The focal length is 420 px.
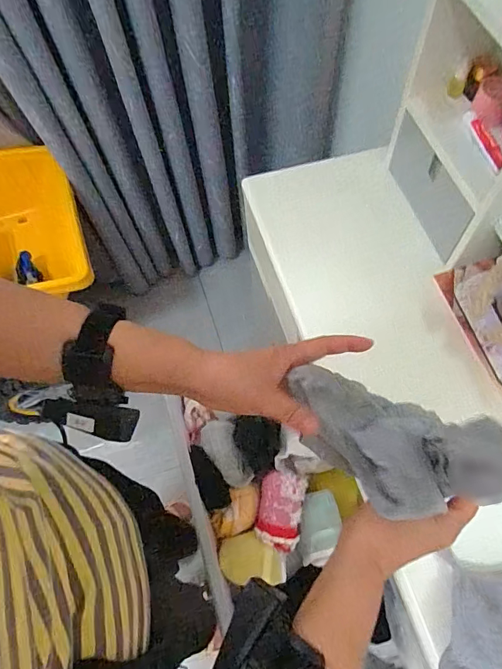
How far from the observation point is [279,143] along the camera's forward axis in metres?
1.259

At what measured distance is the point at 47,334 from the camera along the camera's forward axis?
345 millimetres

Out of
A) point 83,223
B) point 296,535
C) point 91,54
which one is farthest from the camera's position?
point 83,223

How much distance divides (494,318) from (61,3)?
92.6 cm

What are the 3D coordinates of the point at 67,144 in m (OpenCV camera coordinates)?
(-0.426, -0.442, 1.101)

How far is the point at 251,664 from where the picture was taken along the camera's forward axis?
27.4 cm

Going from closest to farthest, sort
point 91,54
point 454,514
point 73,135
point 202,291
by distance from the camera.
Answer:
point 454,514, point 91,54, point 73,135, point 202,291

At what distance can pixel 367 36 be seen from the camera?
1.098 meters

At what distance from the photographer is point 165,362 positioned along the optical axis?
13.32 inches

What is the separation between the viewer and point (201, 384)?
1.101 feet

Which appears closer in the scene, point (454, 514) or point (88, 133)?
point (454, 514)

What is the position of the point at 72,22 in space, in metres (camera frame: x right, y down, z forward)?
(-0.321, -0.573, 0.877)

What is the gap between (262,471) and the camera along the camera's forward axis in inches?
22.46

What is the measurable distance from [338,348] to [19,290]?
0.258m

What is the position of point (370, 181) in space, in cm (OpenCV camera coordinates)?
(21.8, -26.3, 74.4)

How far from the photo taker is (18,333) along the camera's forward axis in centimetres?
34.0

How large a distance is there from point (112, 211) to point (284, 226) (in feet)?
2.221

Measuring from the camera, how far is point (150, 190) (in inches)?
48.56

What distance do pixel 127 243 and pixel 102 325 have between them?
42.35 inches

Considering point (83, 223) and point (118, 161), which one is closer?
point (118, 161)

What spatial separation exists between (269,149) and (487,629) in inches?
48.23

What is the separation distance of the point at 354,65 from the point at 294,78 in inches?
6.72

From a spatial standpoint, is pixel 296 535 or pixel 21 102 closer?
pixel 296 535
